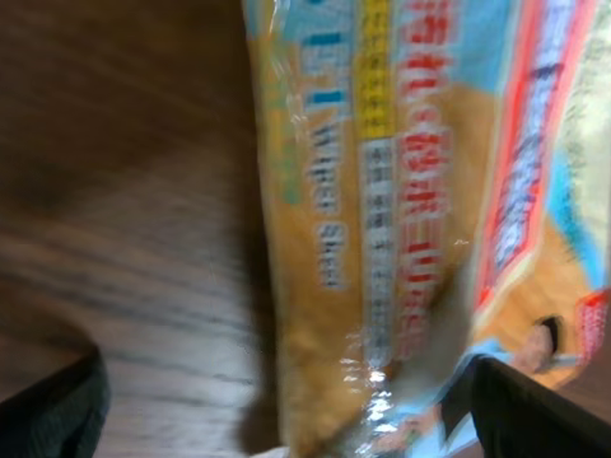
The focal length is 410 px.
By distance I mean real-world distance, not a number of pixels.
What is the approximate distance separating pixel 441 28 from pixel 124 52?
0.062m

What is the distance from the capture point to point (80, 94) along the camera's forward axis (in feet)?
0.262

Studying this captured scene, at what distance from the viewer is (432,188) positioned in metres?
0.085

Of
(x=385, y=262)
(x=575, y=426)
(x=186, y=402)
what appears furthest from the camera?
(x=186, y=402)

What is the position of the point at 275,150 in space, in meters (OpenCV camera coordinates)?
(-0.006, -0.015, 0.082)

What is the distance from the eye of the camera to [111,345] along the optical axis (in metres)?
0.097

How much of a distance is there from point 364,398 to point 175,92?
0.266 ft

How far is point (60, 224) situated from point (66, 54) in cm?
3.4

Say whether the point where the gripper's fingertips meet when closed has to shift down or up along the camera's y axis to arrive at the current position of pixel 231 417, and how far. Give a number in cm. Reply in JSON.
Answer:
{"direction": "down", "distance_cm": 2.1}

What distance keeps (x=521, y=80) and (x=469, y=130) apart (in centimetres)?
1.8

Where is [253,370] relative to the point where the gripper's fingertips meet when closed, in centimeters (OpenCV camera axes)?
(-1.0, 0.6, 2.3)

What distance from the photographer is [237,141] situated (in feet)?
0.319

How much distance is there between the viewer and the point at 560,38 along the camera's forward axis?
9.4 centimetres

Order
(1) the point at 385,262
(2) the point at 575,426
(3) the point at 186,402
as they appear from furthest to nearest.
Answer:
(3) the point at 186,402 > (1) the point at 385,262 > (2) the point at 575,426

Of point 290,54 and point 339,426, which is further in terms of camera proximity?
point 339,426

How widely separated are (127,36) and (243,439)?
112mm

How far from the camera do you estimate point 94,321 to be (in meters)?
0.093

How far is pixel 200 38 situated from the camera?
0.087m

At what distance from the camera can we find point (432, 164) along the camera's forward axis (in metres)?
0.084

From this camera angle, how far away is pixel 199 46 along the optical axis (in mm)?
87

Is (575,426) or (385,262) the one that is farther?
(385,262)

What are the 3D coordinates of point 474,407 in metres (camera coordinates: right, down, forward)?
(0.039, 0.041, 0.096)

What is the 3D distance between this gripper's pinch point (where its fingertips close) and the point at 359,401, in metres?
0.018

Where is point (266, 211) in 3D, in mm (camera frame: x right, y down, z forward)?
(-10, -4, 106)

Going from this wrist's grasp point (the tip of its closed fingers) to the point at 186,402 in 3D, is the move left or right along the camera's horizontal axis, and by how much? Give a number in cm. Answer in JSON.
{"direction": "left", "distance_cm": 2.8}
